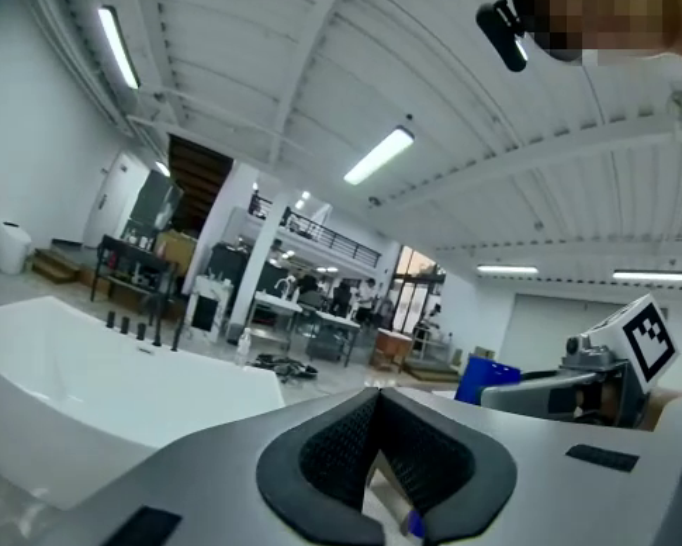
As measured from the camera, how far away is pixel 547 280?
3.36 metres

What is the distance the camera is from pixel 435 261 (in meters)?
4.43

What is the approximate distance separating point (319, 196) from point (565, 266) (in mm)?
4711

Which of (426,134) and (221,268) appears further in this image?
(221,268)

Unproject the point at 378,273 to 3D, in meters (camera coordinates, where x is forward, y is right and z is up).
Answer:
(5.751, 1.034, -0.015)

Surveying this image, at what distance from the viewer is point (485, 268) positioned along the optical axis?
11.885 ft

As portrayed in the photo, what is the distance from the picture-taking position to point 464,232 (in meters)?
3.41

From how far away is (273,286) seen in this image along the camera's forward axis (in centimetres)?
346.1

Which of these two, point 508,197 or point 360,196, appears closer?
point 508,197

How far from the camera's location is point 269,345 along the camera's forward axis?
3.30 meters

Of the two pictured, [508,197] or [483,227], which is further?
[483,227]

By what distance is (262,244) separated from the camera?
10.786ft

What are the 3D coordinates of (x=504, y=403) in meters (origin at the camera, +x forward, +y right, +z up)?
(0.120, 0.125, -0.103)

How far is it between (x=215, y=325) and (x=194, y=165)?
3088 millimetres

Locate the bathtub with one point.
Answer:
(75, 389)

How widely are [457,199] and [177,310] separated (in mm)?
4395

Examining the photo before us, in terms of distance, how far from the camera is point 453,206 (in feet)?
9.27

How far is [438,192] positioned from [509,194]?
0.91 metres
